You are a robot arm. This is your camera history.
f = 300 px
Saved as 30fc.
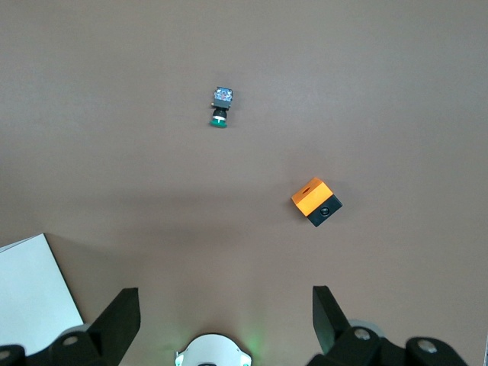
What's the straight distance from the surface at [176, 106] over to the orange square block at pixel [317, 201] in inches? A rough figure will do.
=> 14
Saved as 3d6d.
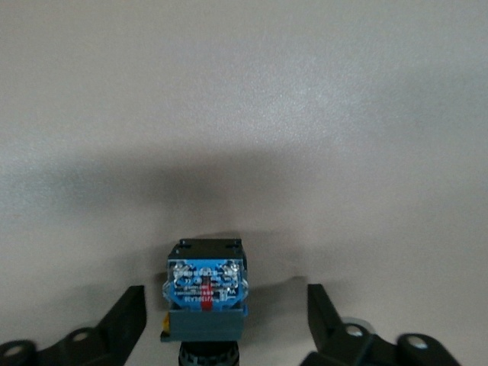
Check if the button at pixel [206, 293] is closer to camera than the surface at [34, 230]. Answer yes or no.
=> yes
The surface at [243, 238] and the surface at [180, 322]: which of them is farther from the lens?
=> surface at [243, 238]
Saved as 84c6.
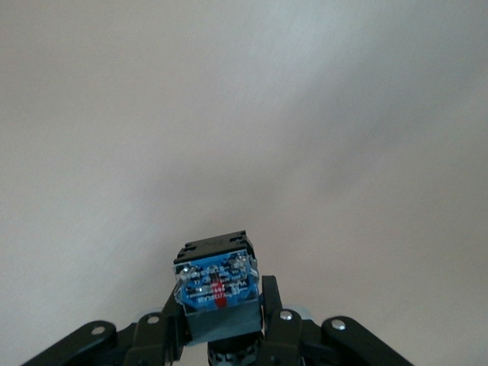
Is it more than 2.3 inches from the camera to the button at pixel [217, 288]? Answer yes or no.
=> yes
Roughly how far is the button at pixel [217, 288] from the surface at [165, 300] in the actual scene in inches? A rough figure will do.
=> 9
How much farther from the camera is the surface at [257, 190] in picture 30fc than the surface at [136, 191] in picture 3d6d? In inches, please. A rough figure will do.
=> 21
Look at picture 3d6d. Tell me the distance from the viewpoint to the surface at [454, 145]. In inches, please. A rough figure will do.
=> 6
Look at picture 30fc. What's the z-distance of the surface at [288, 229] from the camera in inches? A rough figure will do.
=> 27
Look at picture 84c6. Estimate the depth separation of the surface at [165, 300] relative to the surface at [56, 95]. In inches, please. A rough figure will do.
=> 2
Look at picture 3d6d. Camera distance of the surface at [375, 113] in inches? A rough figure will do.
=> 6
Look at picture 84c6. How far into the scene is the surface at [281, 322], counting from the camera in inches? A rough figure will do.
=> 4
